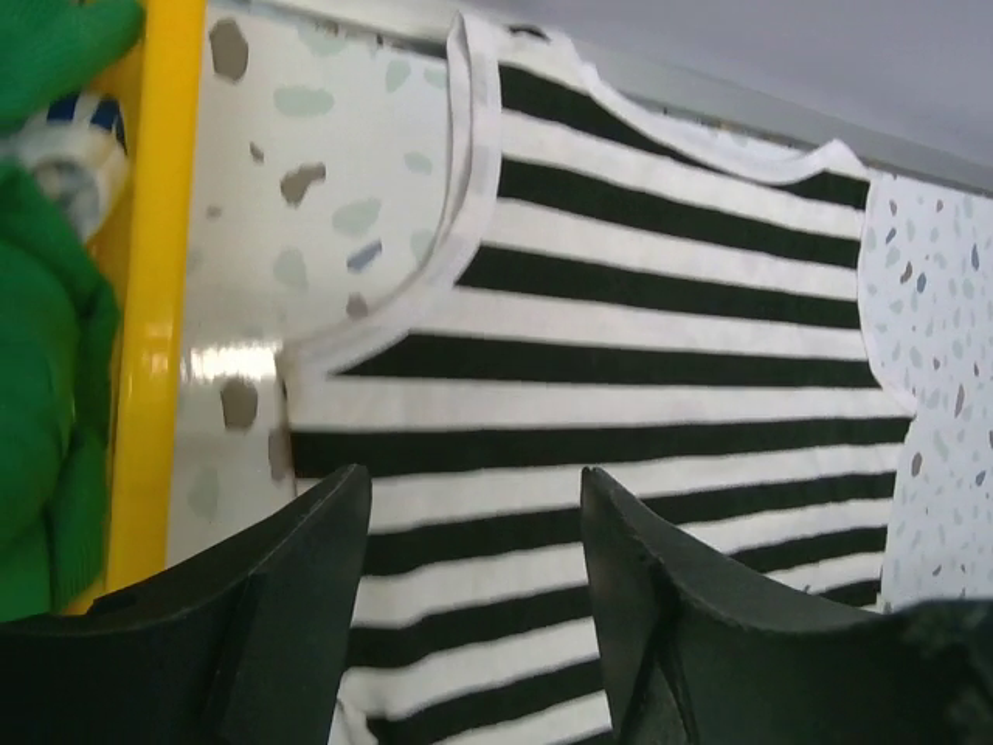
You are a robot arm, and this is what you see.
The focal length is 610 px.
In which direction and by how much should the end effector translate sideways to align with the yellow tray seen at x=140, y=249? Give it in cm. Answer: Left 7.6 cm
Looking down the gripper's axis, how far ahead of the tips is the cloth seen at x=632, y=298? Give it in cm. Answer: About 14.7 cm
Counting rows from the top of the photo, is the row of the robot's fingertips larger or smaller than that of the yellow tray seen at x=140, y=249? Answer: Larger
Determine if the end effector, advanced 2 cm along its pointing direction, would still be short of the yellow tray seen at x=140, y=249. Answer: Yes
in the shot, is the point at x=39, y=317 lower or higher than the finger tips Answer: Higher
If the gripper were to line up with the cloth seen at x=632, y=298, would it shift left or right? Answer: Right
